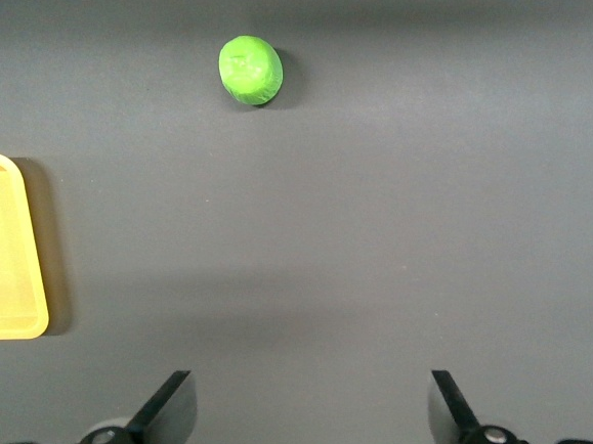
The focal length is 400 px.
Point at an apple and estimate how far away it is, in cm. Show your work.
Position in the image: (251, 71)
Opposite edges: (250, 36), (250, 104)
Apparent size = 104 - 36 = 68 px
Real size ~ 7.6 cm
Distance from the camera = focal length * real size / apparent size = 400 * 7.6 / 68 = 44.7 cm
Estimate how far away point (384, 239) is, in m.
0.553
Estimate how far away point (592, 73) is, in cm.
50.0
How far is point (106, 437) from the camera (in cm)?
10.7
